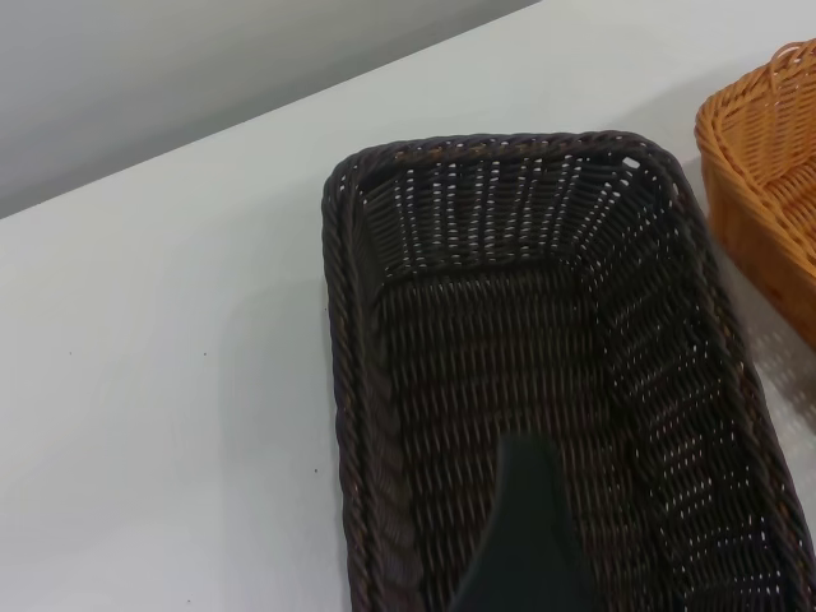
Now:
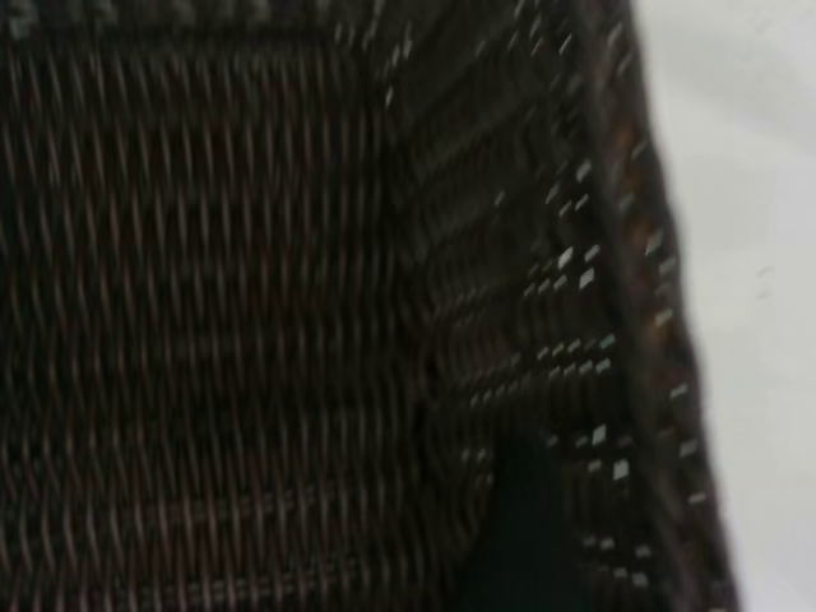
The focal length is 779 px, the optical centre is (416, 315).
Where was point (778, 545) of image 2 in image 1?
out of view
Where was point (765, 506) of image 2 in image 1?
out of view
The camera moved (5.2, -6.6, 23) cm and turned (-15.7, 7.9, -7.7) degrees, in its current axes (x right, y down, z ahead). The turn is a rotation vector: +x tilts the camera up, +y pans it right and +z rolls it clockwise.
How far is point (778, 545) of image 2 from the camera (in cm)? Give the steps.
Match in image 1: out of view, so can't triangulate
Estimated depth ~ 28.5 cm
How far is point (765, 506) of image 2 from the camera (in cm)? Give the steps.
Match in image 1: out of view, so can't triangulate
Estimated depth ~ 28.7 cm
